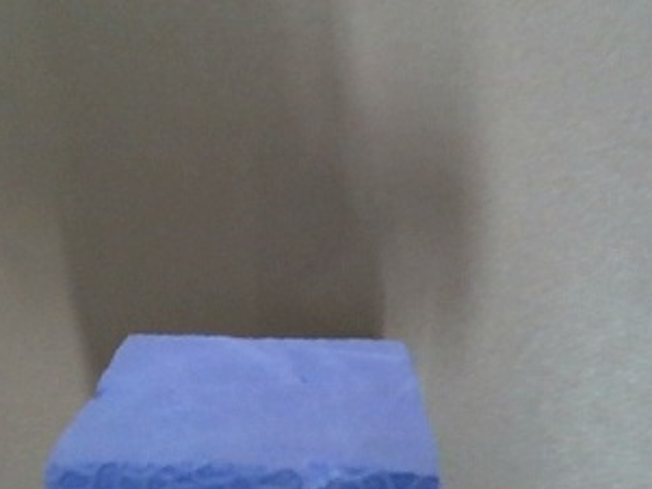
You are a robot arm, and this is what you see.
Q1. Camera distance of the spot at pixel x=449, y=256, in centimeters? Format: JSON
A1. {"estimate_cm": 18.6}

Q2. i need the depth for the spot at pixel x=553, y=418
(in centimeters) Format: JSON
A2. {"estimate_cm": 19.1}

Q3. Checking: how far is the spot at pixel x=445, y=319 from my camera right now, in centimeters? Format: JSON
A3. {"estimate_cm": 18.9}

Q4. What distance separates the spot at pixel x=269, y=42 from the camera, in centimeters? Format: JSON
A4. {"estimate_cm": 18.1}

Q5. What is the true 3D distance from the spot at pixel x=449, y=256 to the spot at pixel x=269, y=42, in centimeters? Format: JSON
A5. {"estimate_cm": 6.1}

